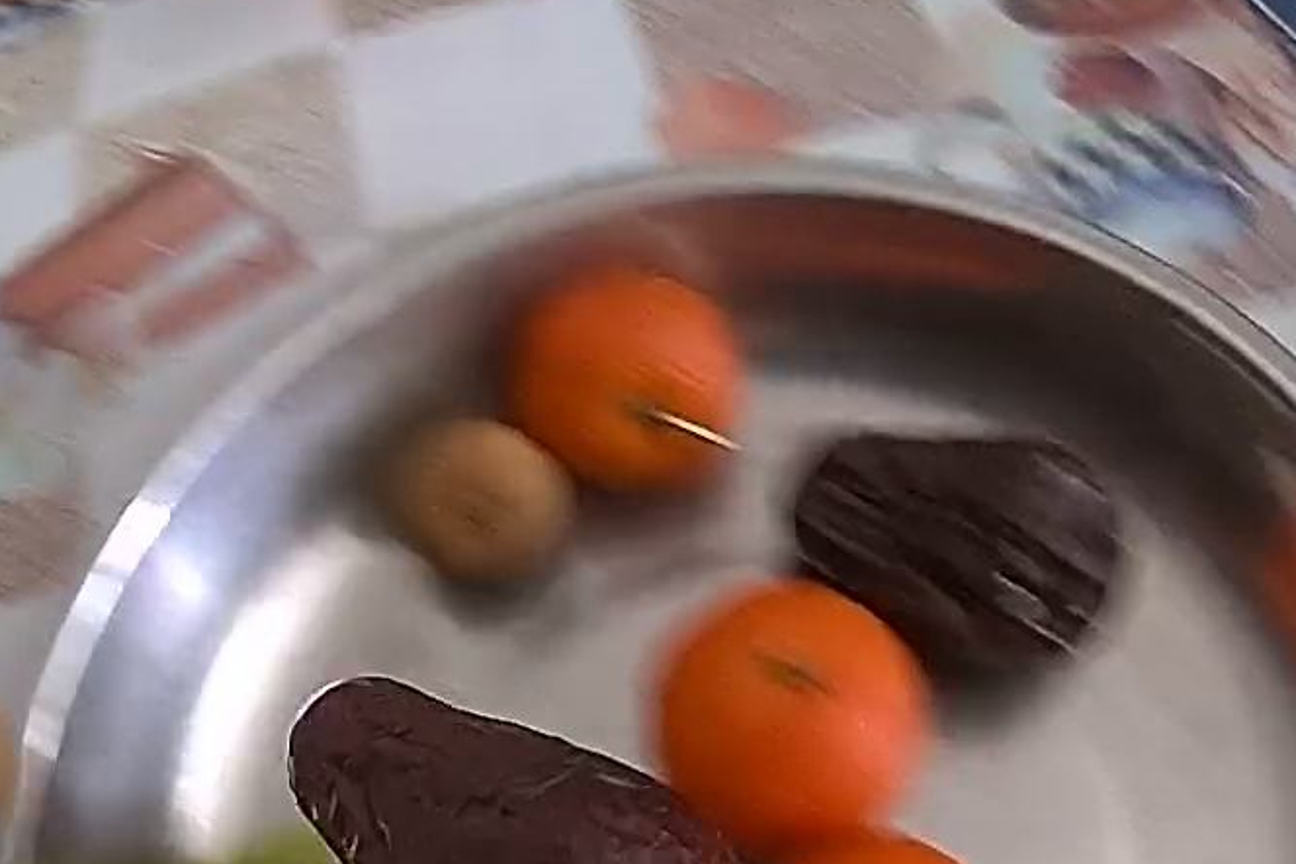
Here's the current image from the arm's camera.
The round shiny metal tray at <1255, 812> from the dark wrinkled date at <986, 548>, distance? 6.7 cm
Give me the width of the small brown fruit at <485, 503>, please. 2.9 cm
Report the depth value at the round shiny metal tray. 16.7 cm
